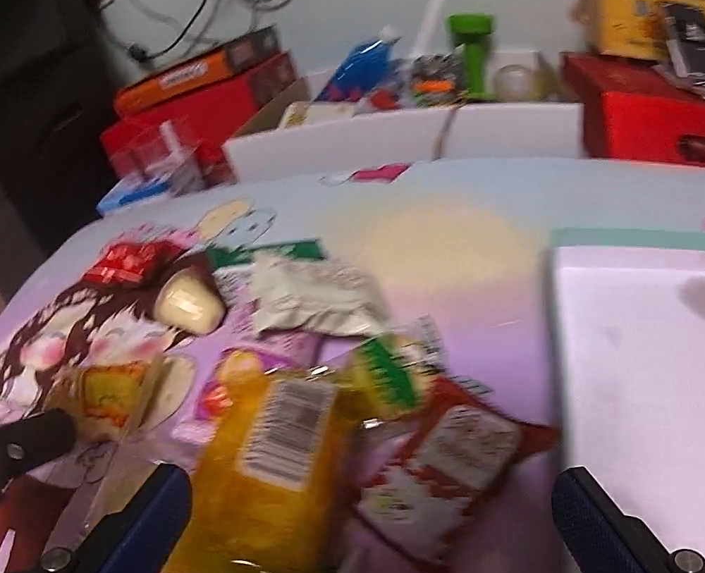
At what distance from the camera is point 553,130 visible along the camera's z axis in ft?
1.309

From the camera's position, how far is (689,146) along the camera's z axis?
37.5 cm

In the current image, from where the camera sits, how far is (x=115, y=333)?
317 mm

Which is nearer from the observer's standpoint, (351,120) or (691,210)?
(691,210)

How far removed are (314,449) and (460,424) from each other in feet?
0.210

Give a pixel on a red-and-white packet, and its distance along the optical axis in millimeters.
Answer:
(445, 478), 154 millimeters

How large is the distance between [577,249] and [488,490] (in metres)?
0.170

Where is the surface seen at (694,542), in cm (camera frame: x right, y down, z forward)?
(14.4, 10.1, 11.4)

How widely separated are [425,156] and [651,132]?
269 mm

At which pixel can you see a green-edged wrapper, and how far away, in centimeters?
(385,378), 20.3 centimeters

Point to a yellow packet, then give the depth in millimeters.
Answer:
[283, 464], 138 millimeters

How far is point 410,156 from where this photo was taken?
458 millimetres

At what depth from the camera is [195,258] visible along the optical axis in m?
0.380

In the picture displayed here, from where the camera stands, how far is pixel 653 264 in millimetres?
234

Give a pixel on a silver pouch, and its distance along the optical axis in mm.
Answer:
[314, 294], 229 mm

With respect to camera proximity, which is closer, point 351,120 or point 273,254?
point 273,254

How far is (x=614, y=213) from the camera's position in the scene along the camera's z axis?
295 mm

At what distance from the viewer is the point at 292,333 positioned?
0.233 m

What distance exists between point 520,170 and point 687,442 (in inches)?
11.23

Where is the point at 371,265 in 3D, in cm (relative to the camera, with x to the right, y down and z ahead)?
(1.3, -1.5, 30.6)

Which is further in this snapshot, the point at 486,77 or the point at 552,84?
the point at 486,77
